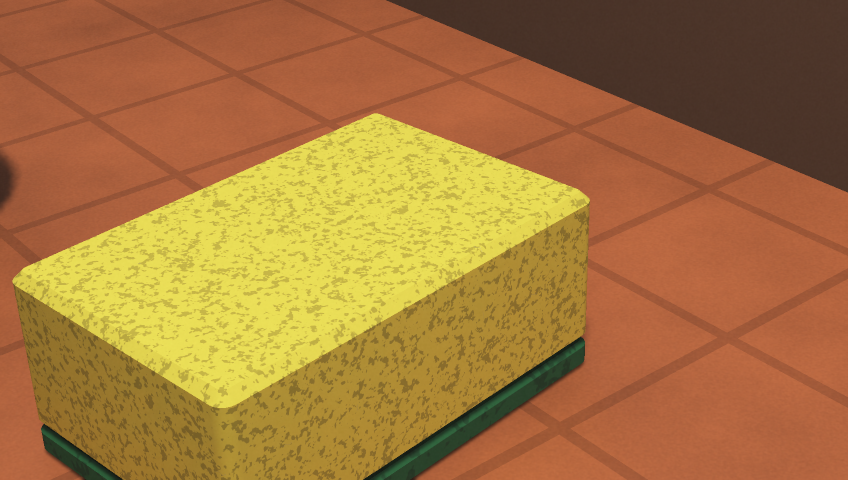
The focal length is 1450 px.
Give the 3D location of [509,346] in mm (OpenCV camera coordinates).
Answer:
(16, 21, 279)

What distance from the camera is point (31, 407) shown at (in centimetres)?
29.5

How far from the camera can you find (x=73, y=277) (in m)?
0.260

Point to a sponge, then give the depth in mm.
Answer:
[310,315], 246 mm

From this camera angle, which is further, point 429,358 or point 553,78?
point 553,78

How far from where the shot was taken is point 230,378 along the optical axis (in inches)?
9.08

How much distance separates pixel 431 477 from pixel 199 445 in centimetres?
5.4

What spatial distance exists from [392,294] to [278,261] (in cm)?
2.4

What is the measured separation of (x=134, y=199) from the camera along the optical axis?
37.4 centimetres

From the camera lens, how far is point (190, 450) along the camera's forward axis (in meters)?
0.238

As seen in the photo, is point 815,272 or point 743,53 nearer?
point 815,272

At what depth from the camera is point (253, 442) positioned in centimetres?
23.4

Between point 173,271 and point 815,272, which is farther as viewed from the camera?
point 815,272

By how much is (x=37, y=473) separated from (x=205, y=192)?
0.063 m

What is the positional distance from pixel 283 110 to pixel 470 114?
55mm

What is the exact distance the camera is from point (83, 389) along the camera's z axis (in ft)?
0.846

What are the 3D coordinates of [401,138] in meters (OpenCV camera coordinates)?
(-0.005, -0.022, 0.307)

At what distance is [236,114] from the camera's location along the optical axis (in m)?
0.419
